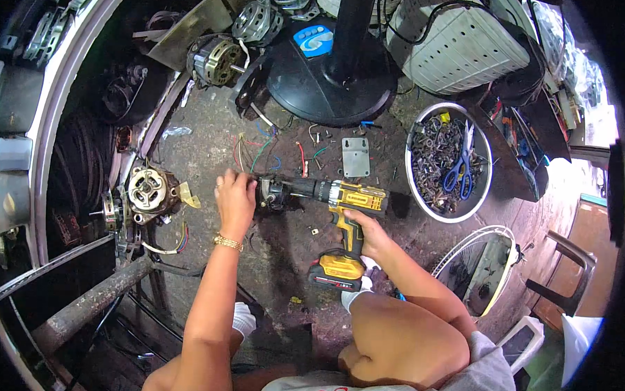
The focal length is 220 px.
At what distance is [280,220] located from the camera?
553mm

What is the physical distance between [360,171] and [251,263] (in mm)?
392

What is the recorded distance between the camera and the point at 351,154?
20.41 inches

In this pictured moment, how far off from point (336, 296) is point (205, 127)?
62.2cm

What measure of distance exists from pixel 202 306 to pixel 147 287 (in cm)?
61.1

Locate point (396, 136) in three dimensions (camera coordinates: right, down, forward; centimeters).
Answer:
(22.0, -15.0, 51.4)

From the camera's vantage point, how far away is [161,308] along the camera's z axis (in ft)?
1.935

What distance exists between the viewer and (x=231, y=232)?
378 millimetres

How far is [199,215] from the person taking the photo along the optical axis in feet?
1.825

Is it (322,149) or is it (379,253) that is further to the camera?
(322,149)

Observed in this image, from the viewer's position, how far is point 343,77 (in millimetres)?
429

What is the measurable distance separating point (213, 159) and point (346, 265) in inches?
16.97

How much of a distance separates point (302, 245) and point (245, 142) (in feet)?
1.010

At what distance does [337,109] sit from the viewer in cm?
46.0

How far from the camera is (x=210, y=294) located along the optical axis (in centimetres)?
29.5

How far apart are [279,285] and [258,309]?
11.8cm

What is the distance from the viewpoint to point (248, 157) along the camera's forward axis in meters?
0.534

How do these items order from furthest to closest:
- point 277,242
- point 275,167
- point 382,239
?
1. point 277,242
2. point 275,167
3. point 382,239

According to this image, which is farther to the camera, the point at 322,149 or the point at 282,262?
the point at 282,262

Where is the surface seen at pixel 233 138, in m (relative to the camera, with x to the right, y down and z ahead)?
(-0.206, -0.149, 0.525)

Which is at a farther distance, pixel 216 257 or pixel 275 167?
pixel 275 167

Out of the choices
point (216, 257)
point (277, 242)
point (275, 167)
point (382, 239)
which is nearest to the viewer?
point (216, 257)

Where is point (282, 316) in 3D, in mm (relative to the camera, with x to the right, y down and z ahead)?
(-90, 386, 603)
